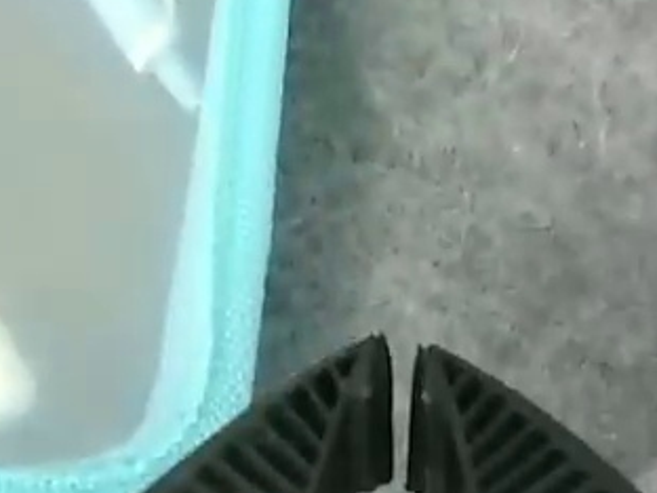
> In the actual world, the point at (64,426) is how far from the point at (333,55)? No need to be exact. Don't use digits.
Nine centimetres
> between the point at (382,357) and the point at (417,135) which is further from camera
The point at (417,135)
> Measure the point at (382,357) to the point at (417,135), straight line. No need to be exact. Don't use digits.
Seven centimetres
> How much distance lies between the point at (453,192) and the point at (458,422), point to point? No need to be exact. Don't use digits.
Eight centimetres
> Would you say the point at (453,192) lies more than 30 centimetres from where the camera is? Answer yes or no.
No
> Depth-wise, the point at (333,55) or the point at (458,422): which comes first?
The point at (458,422)
> i need the depth for the point at (428,26)
No need to be exact. Don't use digits.
Nineteen centimetres
> In this image, is the point at (64,426) over 30 centimetres away from the camera? Answer yes or no.
No
